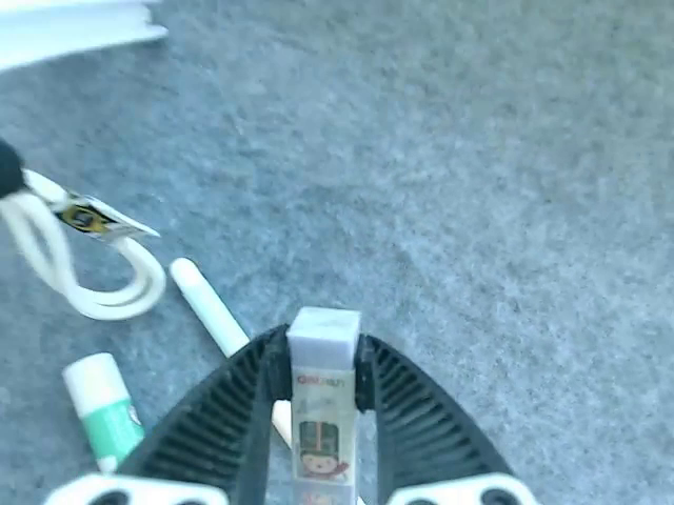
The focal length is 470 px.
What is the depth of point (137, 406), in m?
0.204
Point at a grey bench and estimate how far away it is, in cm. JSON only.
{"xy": [504, 189], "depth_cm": 22.7}
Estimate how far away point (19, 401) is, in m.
0.204
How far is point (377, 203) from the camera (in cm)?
22.6
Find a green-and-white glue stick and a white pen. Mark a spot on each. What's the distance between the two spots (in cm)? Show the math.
Green-and-white glue stick: at (100, 410), depth ≈ 18.7 cm
White pen: at (211, 310), depth ≈ 20.5 cm
Difference in the image plane ≈ 5.3 cm
Depth difference = 20.5 - 18.7 = 1.8 cm
Straight-line distance = √(difference in the image plane² + depth difference²) = √(5.3² + 1.8²) = 5.6 cm
